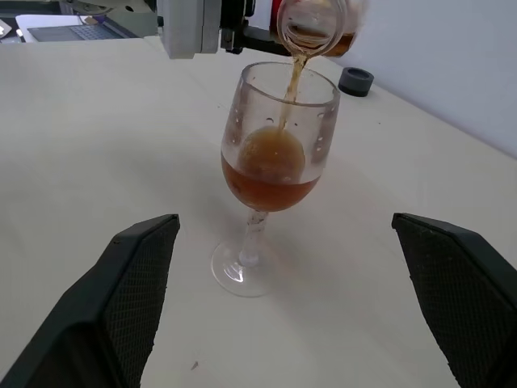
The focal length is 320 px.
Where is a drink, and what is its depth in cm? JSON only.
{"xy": [266, 174], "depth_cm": 20.0}
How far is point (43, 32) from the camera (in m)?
0.976
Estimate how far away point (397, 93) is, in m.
0.723
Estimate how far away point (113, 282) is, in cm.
6.2
